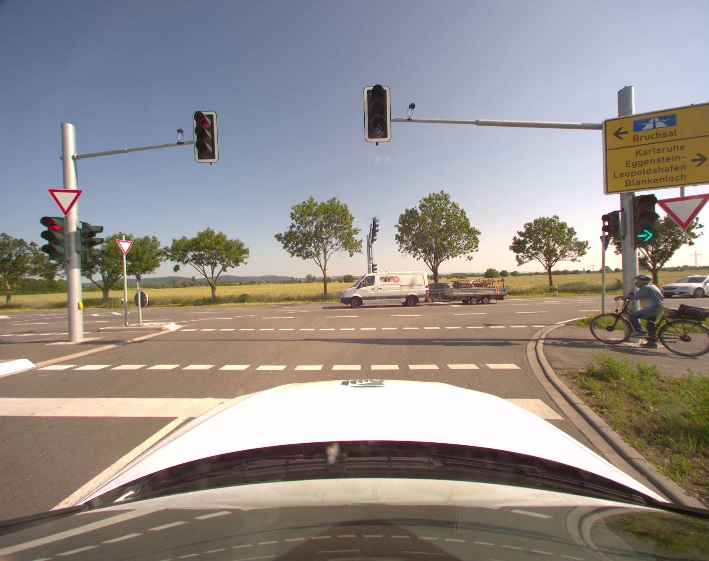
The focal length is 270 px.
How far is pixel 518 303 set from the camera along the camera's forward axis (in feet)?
55.5

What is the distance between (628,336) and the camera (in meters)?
5.99

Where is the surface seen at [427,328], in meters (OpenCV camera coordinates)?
(2.18, 1.57, 8.47)

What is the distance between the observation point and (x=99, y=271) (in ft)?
115

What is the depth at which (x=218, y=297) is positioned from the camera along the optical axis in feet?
109

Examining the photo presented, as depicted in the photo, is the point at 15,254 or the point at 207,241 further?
the point at 15,254

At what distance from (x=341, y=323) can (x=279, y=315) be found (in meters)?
4.76

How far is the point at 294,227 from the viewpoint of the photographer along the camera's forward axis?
3105 centimetres

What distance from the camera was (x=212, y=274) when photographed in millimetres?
33610

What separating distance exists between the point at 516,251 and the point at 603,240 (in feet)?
95.1

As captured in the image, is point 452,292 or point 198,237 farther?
point 198,237

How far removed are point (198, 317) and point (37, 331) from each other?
530 cm

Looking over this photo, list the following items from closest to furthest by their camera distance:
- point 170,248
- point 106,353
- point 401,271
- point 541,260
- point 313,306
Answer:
1. point 106,353
2. point 401,271
3. point 313,306
4. point 170,248
5. point 541,260

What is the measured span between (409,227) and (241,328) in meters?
28.4

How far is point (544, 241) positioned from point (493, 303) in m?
20.1

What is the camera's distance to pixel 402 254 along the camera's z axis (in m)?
32.6

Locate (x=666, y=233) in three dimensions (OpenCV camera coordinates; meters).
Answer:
(36.11, -5.27, 31.19)

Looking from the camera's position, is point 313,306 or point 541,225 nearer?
point 313,306

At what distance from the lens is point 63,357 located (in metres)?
5.67

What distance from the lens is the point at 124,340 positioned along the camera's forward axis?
7.43 metres

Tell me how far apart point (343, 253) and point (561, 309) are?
23129mm

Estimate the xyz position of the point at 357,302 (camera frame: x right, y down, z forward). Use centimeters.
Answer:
(-16, 147, 1723)

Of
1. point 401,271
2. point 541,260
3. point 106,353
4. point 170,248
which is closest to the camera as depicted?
point 106,353
